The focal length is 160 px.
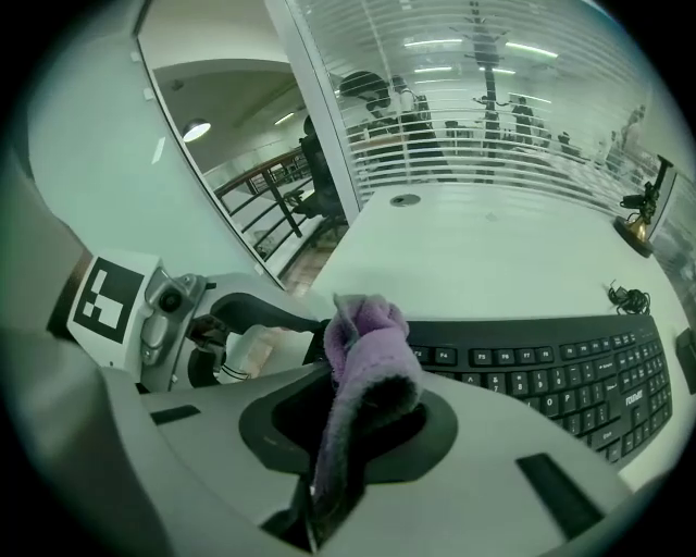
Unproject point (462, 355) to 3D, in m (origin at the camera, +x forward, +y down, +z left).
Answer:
(0.100, 0.056, -0.083)

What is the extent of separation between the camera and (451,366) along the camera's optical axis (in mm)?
98

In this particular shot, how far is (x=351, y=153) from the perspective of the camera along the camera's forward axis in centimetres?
40.1

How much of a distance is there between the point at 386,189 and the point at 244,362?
18.94 inches

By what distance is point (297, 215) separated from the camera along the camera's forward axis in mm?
1836

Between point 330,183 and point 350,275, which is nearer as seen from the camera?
point 350,275

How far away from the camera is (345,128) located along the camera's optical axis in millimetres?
352

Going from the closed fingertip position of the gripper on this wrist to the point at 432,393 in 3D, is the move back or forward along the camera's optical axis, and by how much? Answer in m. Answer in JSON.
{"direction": "back", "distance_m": 0.045}

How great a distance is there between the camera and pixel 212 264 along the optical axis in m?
0.897

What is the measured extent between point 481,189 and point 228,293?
503 millimetres

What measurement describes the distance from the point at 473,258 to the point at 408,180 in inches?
12.61

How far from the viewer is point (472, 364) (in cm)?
9.3

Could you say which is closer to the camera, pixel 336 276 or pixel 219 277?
pixel 219 277

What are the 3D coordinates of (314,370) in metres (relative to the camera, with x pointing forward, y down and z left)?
(0.088, 0.054, 0.021)

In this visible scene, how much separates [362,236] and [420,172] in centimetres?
27.5

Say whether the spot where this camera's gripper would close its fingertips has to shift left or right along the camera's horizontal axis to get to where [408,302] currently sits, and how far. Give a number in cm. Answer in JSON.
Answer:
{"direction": "right", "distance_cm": 7.0}

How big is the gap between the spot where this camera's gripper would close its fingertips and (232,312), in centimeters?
10.4

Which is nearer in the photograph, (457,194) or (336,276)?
(336,276)

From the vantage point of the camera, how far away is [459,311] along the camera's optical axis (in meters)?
0.146

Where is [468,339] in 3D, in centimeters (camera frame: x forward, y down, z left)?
(10.6, 4.7, -9.0)

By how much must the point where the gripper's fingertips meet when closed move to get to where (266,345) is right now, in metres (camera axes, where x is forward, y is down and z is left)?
(0.074, 0.029, 0.095)

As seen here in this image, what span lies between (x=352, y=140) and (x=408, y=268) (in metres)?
0.412

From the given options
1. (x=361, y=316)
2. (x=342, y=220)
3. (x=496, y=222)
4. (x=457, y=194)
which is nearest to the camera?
(x=361, y=316)

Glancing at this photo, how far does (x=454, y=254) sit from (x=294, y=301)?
0.670ft

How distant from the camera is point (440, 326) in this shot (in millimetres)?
120

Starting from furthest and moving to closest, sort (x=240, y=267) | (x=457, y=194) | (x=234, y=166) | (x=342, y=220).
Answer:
(x=234, y=166), (x=342, y=220), (x=240, y=267), (x=457, y=194)

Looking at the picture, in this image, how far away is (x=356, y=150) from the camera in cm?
39.1
